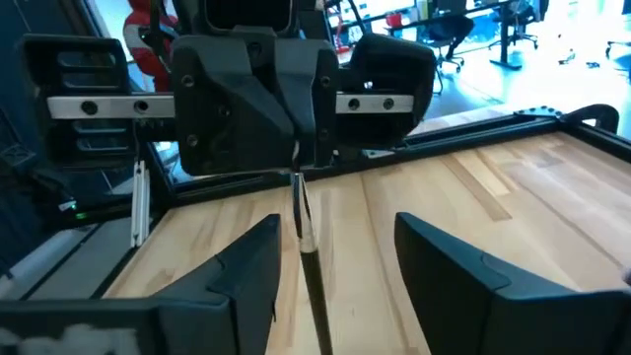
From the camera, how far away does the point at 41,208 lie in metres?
0.64

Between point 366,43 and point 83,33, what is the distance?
522 millimetres

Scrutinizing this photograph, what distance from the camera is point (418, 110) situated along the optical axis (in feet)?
0.57

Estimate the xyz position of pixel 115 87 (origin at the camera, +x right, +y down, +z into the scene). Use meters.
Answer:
(-0.088, -0.039, 0.141)

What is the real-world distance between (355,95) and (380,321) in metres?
0.23

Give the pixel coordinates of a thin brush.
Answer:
(315, 276)

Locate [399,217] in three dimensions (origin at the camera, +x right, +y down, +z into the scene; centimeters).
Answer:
(2.8, 1.4, 10.3)

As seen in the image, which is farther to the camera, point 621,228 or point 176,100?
point 621,228

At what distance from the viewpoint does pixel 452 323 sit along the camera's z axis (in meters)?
0.07

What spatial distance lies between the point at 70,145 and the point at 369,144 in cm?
14.8

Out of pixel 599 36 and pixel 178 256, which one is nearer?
pixel 178 256

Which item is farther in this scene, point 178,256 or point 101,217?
point 101,217

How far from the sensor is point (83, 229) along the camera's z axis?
0.65 meters

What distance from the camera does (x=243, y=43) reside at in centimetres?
13.0

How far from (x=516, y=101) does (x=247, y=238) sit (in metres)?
3.27

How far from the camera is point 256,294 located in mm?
73

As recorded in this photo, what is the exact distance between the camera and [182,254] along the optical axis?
47.7 centimetres

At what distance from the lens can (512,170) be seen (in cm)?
47.2
